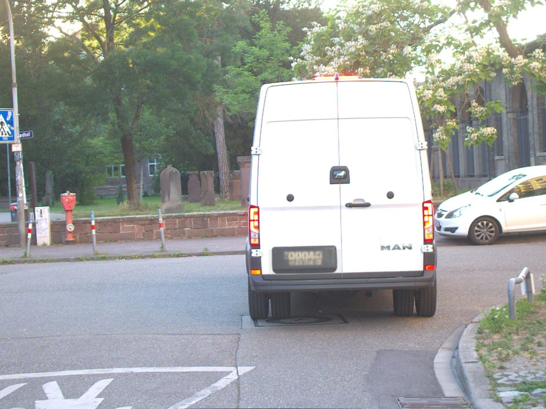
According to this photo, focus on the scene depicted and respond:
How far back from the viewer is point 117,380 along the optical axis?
943 centimetres

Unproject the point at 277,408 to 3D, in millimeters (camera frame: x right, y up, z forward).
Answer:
(31, -1445, 8336)

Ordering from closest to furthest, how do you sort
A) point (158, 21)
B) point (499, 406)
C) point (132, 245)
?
1. point (499, 406)
2. point (132, 245)
3. point (158, 21)

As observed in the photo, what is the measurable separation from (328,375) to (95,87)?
117 feet

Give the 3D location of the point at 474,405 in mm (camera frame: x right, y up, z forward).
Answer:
(1445, -1429, 8400)

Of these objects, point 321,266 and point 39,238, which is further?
point 39,238

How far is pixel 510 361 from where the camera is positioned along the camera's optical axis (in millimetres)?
9394

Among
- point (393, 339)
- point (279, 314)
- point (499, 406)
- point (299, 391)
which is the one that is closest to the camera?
point (499, 406)

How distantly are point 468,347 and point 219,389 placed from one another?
2.95m

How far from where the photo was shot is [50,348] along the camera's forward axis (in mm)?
11455

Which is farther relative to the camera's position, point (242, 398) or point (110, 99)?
point (110, 99)

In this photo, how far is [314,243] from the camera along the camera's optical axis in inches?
464

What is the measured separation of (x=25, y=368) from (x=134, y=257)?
589 inches

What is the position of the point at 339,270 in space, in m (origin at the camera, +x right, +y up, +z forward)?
(0.67, -0.66, 11.77)

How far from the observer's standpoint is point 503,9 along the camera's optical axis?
27810 mm

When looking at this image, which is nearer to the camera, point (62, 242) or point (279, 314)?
point (279, 314)

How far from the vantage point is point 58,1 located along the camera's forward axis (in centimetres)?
4366

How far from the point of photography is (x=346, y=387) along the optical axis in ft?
30.2

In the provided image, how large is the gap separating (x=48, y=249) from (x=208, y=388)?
17.6m

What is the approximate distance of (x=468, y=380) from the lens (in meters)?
9.38

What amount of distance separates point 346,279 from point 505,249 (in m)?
12.2

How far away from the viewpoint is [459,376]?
966cm

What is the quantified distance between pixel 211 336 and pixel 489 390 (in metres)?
4.10
